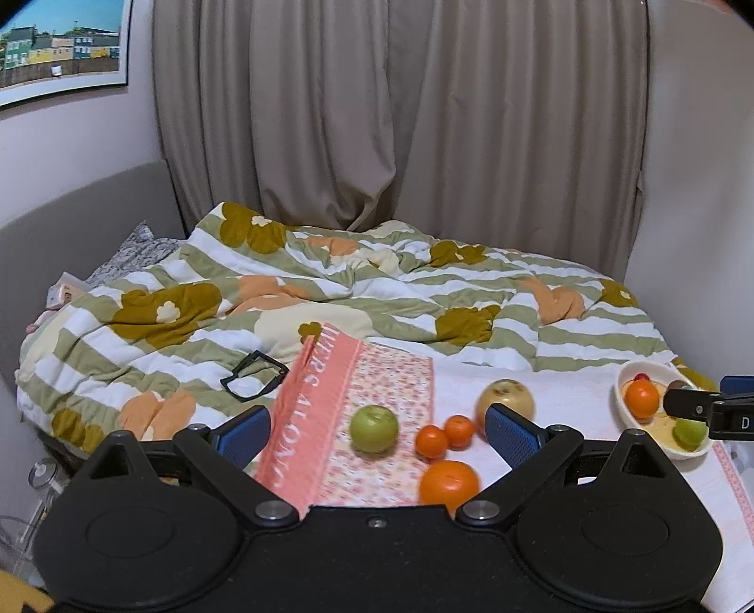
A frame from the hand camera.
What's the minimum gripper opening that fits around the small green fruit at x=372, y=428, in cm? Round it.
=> Just about 5 cm.
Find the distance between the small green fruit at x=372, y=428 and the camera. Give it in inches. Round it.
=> Its depth is about 14 in.
